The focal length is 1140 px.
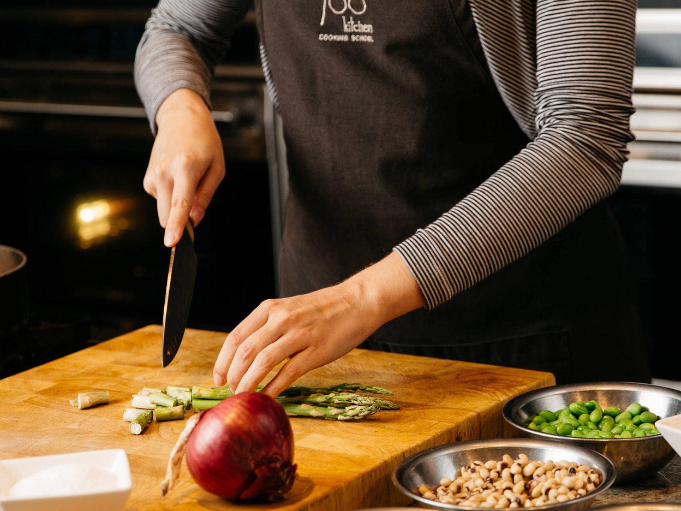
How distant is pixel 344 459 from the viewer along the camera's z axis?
1.12 metres

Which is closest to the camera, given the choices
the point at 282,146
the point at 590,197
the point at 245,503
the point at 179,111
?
the point at 245,503

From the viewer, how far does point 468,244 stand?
1.24 meters

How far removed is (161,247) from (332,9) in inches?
56.1

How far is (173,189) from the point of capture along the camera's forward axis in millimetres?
1400

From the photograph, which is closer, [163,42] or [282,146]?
[163,42]

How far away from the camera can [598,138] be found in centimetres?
129

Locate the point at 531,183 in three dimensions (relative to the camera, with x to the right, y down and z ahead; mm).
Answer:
(213, -80, 1269)

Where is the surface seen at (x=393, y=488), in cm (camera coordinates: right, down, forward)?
(5, 23, 114)

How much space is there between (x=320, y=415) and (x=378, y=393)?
0.09 m

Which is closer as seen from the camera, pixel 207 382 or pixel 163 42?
pixel 207 382

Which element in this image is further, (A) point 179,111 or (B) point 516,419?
(A) point 179,111

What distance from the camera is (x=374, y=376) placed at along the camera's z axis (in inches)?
54.1

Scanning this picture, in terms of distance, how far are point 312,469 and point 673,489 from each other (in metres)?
0.34

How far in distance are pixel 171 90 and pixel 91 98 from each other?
53.1 inches

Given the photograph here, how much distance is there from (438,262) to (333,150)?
37cm

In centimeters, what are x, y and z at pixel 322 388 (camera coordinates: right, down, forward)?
(-2, 15, 130)

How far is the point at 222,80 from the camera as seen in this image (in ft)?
8.81

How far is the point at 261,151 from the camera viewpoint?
266 centimetres

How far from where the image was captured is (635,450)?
1054 mm

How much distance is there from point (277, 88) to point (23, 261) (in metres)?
0.42

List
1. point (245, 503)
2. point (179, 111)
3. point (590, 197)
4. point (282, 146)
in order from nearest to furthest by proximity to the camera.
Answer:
point (245, 503)
point (590, 197)
point (179, 111)
point (282, 146)

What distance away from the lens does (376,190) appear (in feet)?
5.02
